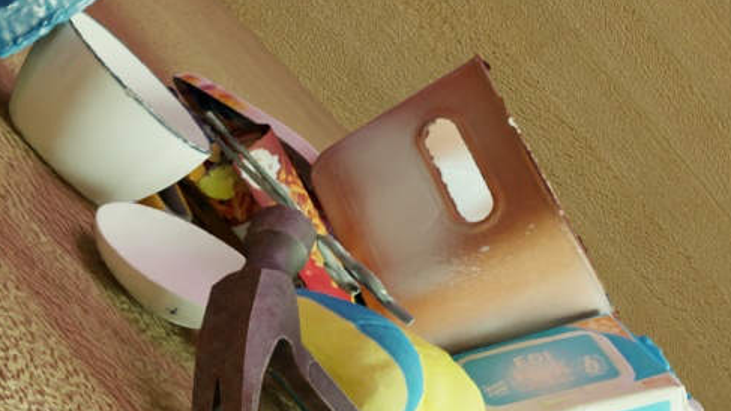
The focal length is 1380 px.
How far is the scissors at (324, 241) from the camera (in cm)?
77.9
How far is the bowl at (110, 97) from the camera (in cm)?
78.2
